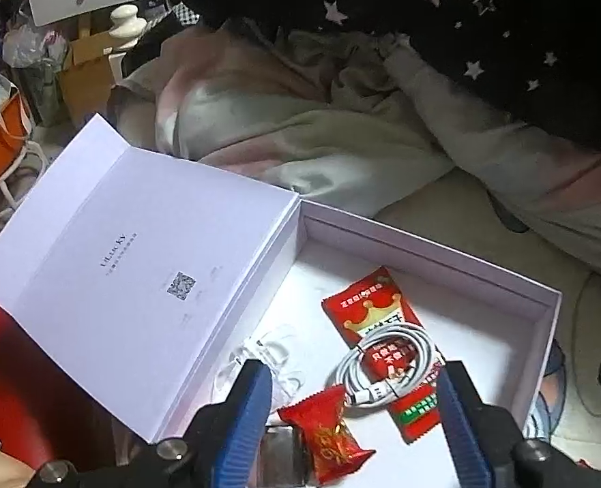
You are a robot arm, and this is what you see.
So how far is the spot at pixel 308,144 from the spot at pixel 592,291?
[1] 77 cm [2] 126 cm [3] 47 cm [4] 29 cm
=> [4] 29 cm
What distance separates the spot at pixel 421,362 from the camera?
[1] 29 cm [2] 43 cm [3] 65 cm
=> [1] 29 cm
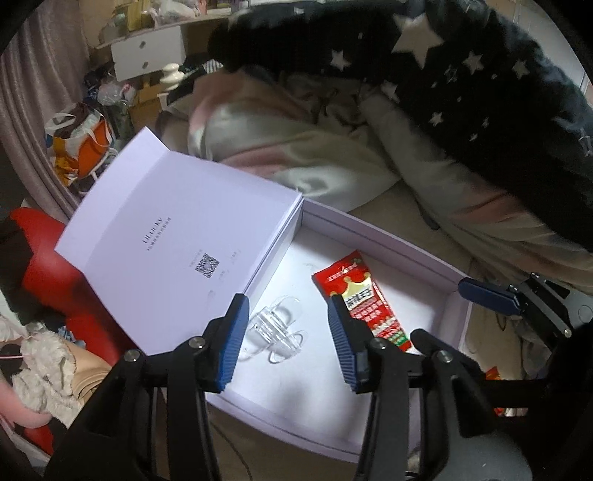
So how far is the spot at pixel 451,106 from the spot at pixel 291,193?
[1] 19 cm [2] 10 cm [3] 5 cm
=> [1] 19 cm
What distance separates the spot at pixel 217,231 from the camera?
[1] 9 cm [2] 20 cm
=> [2] 20 cm
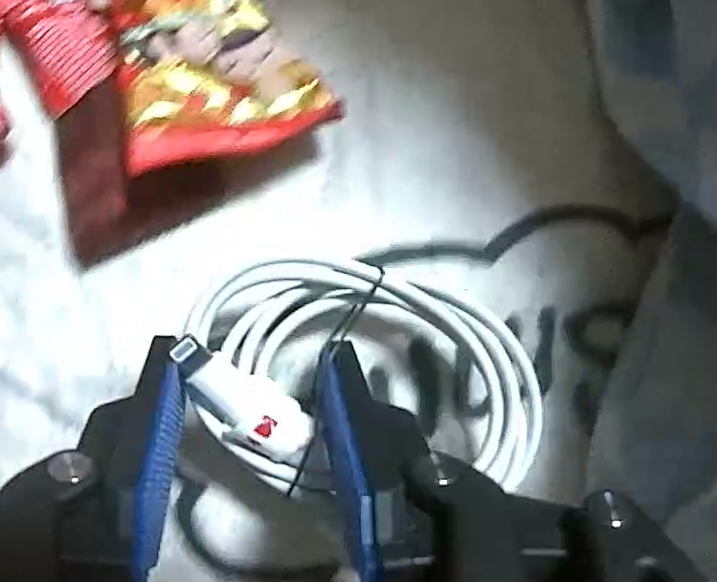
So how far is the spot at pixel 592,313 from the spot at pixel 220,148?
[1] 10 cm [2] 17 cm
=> [1] 10 cm
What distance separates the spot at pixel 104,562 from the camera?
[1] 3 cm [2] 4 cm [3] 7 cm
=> [3] 7 cm
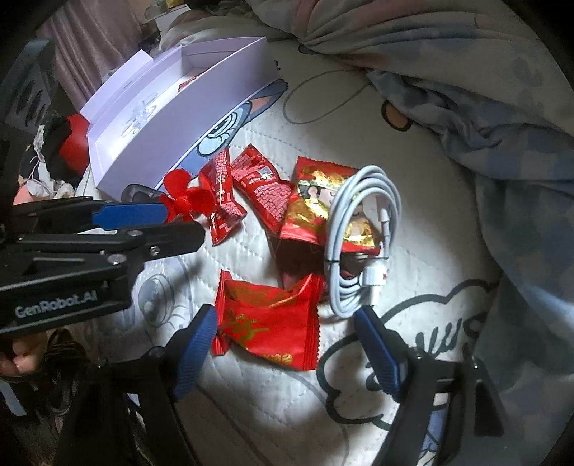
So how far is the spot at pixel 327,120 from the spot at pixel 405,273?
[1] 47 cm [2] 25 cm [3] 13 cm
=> [3] 13 cm
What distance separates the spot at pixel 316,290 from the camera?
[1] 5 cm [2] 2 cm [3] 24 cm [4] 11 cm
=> [4] 11 cm
